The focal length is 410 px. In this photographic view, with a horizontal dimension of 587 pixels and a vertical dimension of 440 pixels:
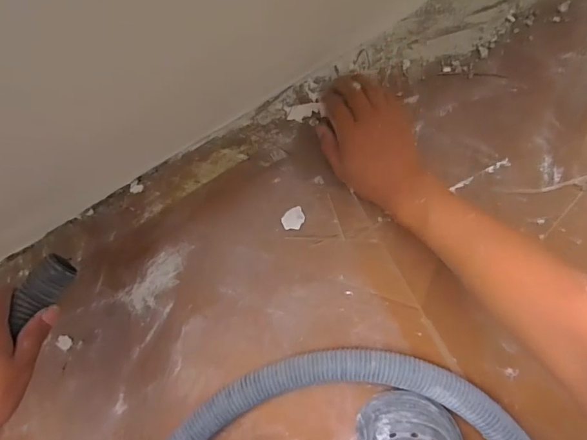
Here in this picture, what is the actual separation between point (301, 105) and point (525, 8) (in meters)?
0.292

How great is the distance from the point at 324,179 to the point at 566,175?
0.964ft

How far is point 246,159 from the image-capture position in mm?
530

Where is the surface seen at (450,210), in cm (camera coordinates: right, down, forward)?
(15.4, -1.0, 40.3)

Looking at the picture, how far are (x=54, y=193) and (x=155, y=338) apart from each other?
73.2 centimetres

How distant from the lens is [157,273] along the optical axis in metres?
0.542

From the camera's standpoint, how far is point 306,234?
0.522m

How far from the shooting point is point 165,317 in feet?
1.780

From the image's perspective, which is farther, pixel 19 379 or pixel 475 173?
pixel 475 173

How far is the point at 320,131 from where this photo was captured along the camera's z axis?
1.638ft

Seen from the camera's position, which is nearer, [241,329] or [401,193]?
[401,193]

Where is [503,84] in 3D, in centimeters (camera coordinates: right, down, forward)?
(25.9, -16.7, 50.6)

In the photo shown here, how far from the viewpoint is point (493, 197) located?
1.662 feet

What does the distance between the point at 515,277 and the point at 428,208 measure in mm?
106

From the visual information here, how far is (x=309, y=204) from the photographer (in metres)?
0.523

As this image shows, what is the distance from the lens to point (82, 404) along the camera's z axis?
1.821ft

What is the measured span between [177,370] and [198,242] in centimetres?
17.2

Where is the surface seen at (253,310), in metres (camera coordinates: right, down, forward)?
(-0.052, 0.116, 0.531)

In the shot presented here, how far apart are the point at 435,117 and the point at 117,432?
0.586m

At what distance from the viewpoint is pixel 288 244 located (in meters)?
0.525

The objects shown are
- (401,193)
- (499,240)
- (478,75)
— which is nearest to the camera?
(499,240)

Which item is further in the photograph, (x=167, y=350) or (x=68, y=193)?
(x=68, y=193)

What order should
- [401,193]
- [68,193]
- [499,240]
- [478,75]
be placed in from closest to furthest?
[499,240]
[401,193]
[478,75]
[68,193]
